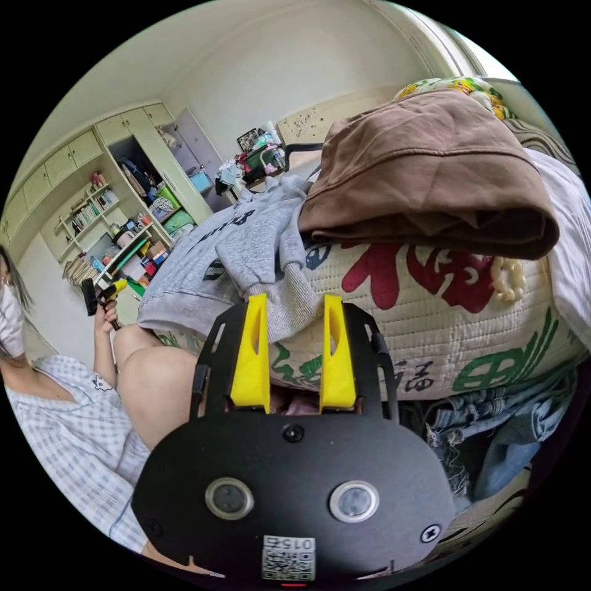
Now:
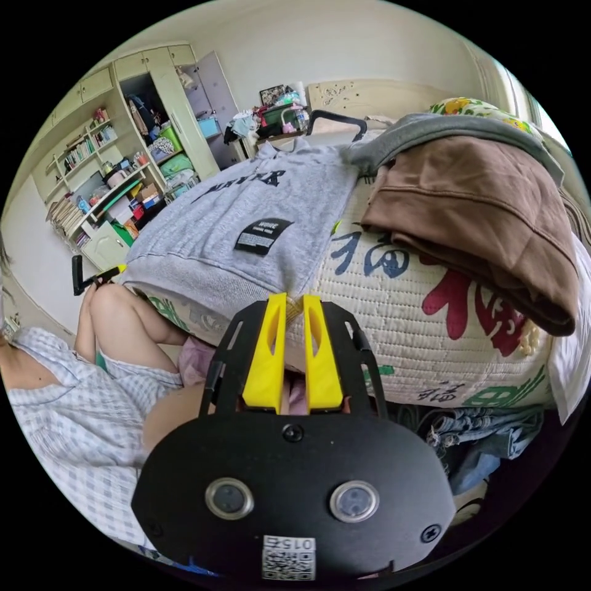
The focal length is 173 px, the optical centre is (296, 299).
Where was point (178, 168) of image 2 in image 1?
[180, 224]
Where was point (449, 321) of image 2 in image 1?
[374, 291]
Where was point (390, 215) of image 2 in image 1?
[309, 219]
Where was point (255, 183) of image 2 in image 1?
[229, 226]
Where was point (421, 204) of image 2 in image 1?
[330, 198]
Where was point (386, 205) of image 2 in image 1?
[308, 212]
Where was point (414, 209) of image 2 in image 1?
[325, 205]
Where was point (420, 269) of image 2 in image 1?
[340, 254]
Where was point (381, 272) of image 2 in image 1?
[304, 268]
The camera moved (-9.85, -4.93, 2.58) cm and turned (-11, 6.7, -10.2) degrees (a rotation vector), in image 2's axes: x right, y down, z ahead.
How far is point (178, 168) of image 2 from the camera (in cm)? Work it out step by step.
In image 1: (180, 224)
Lens distortion: too large to triangulate
Estimated depth ≈ 151.9 cm
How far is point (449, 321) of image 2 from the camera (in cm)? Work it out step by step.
In image 1: (374, 291)
Lens distortion: too large to triangulate
Estimated depth ≈ 14.0 cm
